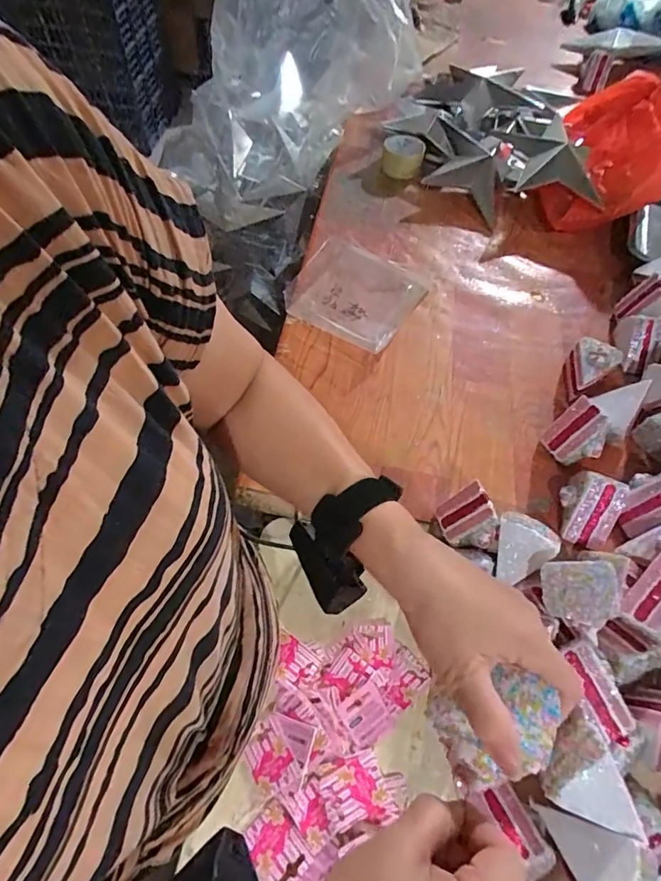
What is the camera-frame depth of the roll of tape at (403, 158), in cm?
99.2
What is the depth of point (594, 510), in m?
0.563
